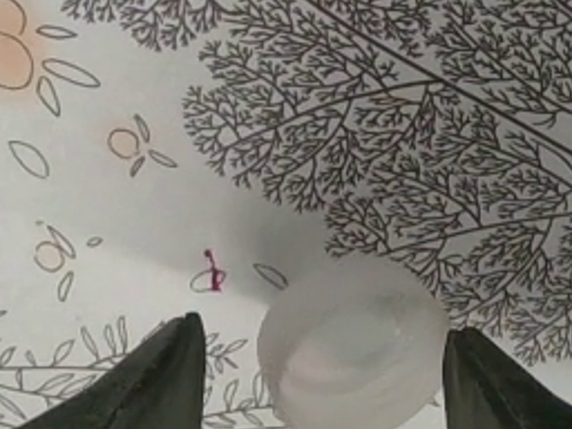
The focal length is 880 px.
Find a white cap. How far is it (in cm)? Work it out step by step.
Pixel: (356, 331)
Edge pixels: (268, 388), (442, 310)
Apparent size = √((442 − 268)² + (388 − 310)²) = 191 px
Actual size ≈ 3.4 cm
Distance = focal length × actual size / apparent size = 880 × 3.4 / 191 = 15.7 cm
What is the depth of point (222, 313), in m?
0.166
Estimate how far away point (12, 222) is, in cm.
16.3
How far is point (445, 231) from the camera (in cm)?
15.4
